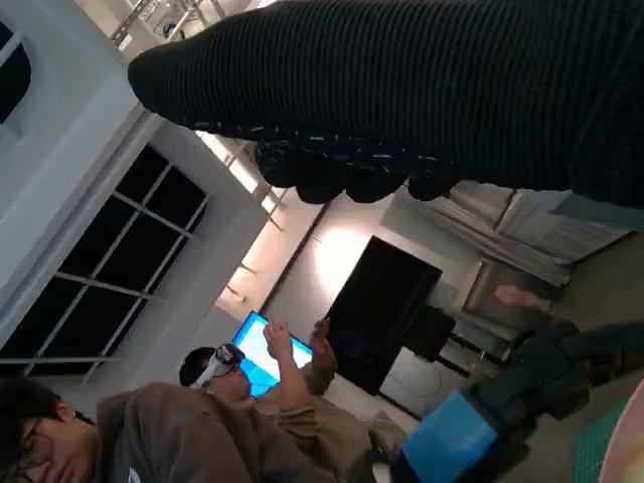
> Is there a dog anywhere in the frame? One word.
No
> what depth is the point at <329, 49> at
Around 6.6 centimeters.
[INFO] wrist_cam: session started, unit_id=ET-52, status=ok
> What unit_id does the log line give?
The unit_id is ET-52
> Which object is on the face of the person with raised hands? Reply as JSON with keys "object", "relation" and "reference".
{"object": "headset", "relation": "on", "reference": "face of the person with raised hands"}
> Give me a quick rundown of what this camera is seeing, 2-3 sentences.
The view is tilted, showing an indoor room with a black ribbed, finger-like shape across the top. Two people are at the lower left, one wearing a headset with hands raised near a lit screen. A big dark display, dark windows and a dark arm-like object with a blue block-like part are also in view.
